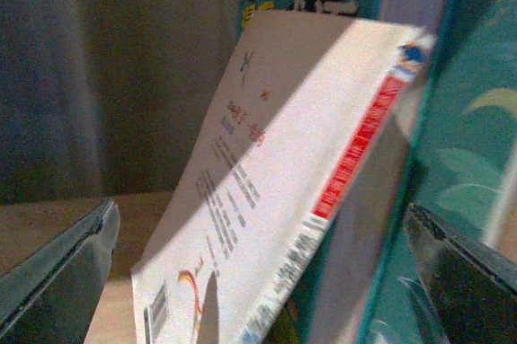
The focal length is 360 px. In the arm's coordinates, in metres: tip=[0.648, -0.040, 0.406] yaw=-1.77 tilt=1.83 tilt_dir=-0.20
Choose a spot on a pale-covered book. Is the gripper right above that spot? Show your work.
Pale-covered book: at (284, 143)
Where the gripper would land: (255, 339)
Offset right in the image: about 0.012 m
Offset up in the image: about 0.034 m
Image right, in the arm's axes = (cos(yaw), sin(yaw)) = (cos(-1.77), sin(-1.77)) = (-0.198, -0.980)
Image up, in the arm's axes = (-sin(yaw), cos(yaw)) = (0.980, -0.198)
Move = offset right * image right + offset up * image up = 0.012 * (-0.198, -0.980) + 0.034 * (0.980, -0.198) = (0.031, -0.018) m
Goal = tip + move = (0.648, -0.040) + (0.031, -0.018) = (0.679, -0.058) m
Distance to move = sqrt(0.031^2 + (-0.018)^2) = 0.036 m
Lined up (within 0.02 m)? 0.036 >= 0.02, so no
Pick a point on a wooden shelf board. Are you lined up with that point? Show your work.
Wooden shelf board: at (23, 229)
Where the gripper would land: (255, 339)
Offset right in the image: about -0.201 m
Offset up in the image: about 0.214 m
Image right, in the arm's axes = (cos(yaw), sin(yaw)) = (cos(-1.77), sin(-1.77)) = (-0.198, -0.980)
Image up, in the arm's axes = (-sin(yaw), cos(yaw)) = (0.980, -0.198)
Move = offset right * image right + offset up * image up = -0.201 * (-0.198, -0.980) + 0.214 * (0.980, -0.198) = (0.250, 0.155) m
Goal = tip + move = (0.648, -0.040) + (0.250, 0.155) = (0.898, 0.115) m
Distance to move = sqrt(0.250^2 + 0.155^2) = 0.294 m
Lined up (within 0.02 m)? 0.294 >= 0.02, so no
